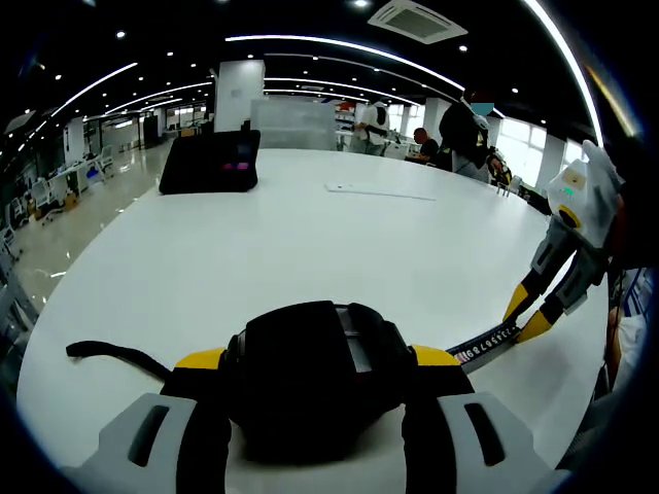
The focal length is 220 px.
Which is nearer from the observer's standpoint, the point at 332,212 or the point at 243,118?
the point at 332,212

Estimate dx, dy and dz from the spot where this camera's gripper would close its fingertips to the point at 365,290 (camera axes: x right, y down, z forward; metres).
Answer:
(0.039, -0.019, 0.101)

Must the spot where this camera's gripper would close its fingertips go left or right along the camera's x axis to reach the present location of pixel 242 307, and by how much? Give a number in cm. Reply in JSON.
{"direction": "left", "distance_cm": 7.6}

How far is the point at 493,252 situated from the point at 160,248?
55.2 centimetres

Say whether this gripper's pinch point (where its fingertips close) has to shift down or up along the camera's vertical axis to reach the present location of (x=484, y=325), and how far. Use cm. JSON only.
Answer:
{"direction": "down", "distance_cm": 2.3}

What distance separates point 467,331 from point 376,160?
0.940 metres

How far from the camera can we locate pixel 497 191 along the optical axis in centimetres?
101.4

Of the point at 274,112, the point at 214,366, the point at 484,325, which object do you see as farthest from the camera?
the point at 274,112

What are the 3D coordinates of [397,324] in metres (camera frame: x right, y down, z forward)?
(0.068, 0.067, 0.182)

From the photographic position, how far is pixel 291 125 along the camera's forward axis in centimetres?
99.2

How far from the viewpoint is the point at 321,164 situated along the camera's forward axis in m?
0.720

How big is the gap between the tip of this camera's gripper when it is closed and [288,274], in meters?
0.123

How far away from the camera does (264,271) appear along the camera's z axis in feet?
0.741

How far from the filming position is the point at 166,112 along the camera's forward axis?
3.730 m

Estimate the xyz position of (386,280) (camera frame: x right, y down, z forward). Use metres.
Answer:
(0.070, 0.032, 0.233)

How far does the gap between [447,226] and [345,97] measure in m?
6.513

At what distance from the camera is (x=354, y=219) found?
356mm

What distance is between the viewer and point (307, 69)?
4.421m

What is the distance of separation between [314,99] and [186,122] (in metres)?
3.626

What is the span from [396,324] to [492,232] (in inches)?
17.07

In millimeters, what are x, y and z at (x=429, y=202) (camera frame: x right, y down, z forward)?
(276, -127, 508)

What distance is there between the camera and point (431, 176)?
2.830ft

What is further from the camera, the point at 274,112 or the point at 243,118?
the point at 243,118

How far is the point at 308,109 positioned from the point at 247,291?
1.120 metres

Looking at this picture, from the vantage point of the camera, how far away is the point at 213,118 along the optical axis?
3.980 meters

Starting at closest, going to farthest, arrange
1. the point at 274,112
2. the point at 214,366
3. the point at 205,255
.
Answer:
the point at 214,366 < the point at 205,255 < the point at 274,112

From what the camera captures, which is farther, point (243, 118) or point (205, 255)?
point (243, 118)
